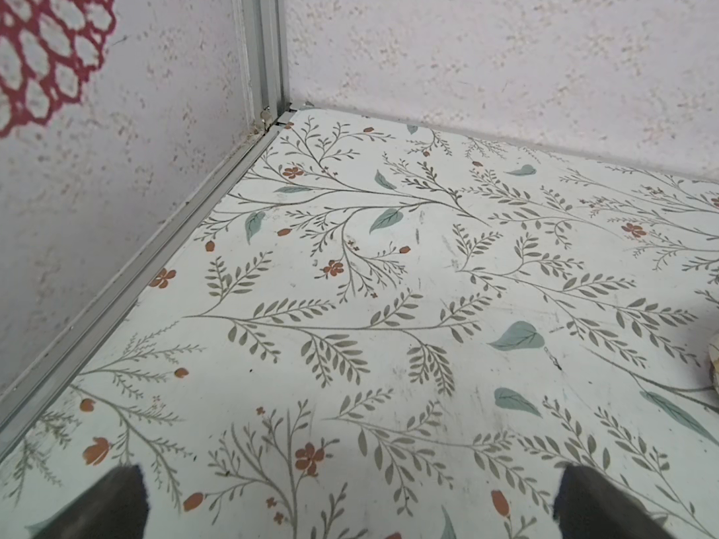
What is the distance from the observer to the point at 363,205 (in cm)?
33.1

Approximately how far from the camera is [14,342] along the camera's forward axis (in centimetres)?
26.8

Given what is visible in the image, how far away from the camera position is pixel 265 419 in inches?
8.61

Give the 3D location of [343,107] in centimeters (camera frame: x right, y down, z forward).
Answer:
(-1.9, -16.6, 47.3)

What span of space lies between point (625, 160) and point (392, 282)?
0.291 meters

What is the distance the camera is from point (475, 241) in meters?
0.309

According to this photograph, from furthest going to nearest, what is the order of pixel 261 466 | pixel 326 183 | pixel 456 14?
1. pixel 456 14
2. pixel 326 183
3. pixel 261 466

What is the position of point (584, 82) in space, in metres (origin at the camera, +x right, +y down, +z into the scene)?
(0.201, -0.158, 0.392)

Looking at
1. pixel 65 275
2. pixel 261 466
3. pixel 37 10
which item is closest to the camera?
pixel 261 466

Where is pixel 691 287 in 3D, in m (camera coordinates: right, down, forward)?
(0.211, 0.010, 0.288)

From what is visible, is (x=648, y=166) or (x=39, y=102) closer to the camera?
(x=39, y=102)

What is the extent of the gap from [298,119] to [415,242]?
0.611ft

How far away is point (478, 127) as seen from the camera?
445mm

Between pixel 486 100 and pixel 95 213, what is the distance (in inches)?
13.76

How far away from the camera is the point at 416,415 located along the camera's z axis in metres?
0.223

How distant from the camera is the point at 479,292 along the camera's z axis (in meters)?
0.278

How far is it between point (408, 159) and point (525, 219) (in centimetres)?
10.9

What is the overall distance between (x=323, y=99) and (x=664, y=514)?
0.422 m

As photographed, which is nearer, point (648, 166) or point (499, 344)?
point (499, 344)

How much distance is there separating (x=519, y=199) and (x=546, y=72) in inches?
5.34

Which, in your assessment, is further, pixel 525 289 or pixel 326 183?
pixel 326 183

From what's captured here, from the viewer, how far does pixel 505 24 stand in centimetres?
38.0

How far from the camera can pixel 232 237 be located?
0.301 m
